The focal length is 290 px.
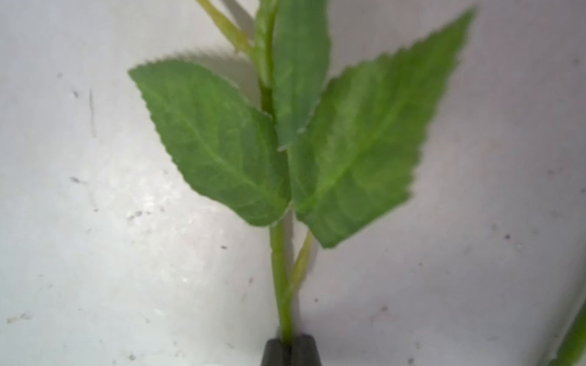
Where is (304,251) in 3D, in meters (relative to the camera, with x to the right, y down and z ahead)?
(0.004, 0.020, 0.090)

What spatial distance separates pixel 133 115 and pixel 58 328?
75 mm

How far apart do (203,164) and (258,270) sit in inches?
1.42

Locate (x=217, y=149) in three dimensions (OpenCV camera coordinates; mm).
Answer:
(-20, -8, 75)

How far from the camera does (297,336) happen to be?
0.097 metres

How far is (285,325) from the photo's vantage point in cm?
9.5

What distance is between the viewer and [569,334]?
0.314 ft

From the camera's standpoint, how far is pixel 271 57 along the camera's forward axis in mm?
75

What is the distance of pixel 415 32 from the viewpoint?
76 millimetres

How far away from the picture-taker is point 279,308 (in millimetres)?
94

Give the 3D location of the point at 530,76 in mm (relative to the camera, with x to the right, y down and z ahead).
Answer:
(63, -26, 78)

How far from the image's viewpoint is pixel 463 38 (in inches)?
2.99

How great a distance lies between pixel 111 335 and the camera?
3.86 inches

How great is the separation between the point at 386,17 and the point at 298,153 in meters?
0.039

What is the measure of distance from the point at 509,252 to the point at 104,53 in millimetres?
129

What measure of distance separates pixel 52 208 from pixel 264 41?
8.0cm

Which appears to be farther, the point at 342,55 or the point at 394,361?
the point at 394,361

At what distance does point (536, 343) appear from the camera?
0.097 metres

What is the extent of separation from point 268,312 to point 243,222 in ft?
0.099

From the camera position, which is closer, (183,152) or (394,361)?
(183,152)
